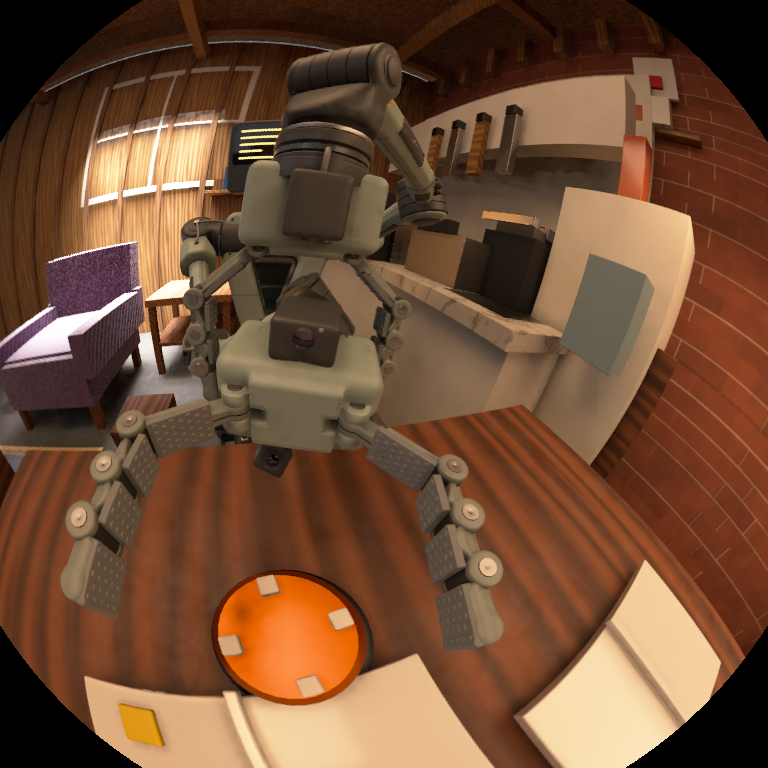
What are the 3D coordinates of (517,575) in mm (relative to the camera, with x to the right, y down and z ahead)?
(135, 194, 206)

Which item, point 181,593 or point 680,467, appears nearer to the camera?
point 181,593

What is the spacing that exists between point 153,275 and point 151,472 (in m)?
2.89

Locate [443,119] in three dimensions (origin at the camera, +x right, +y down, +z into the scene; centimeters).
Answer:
(39.3, -174.8, 117.2)

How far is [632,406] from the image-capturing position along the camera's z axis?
0.53 m

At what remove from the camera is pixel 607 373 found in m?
0.42

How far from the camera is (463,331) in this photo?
2.304ft

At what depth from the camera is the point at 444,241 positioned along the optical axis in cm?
84.5

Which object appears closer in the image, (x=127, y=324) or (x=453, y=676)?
(x=453, y=676)

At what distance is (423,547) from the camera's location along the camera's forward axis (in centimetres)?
23.0

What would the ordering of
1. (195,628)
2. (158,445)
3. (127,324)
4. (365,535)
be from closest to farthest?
(158,445) < (195,628) < (365,535) < (127,324)

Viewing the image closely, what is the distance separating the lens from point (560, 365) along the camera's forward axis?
68.4cm

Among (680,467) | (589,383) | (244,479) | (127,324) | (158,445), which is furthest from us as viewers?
(127,324)

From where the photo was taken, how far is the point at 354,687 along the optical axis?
96mm

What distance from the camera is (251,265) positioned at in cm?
59.7

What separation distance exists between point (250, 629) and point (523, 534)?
284 mm

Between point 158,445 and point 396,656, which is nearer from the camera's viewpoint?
point 158,445

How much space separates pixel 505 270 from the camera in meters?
0.77

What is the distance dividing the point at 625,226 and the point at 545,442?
609mm

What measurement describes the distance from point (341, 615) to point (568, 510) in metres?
0.32

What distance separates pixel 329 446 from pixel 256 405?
0.04m

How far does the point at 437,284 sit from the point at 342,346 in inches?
31.49

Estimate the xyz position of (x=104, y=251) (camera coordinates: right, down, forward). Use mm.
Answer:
(-1933, -916, 1006)
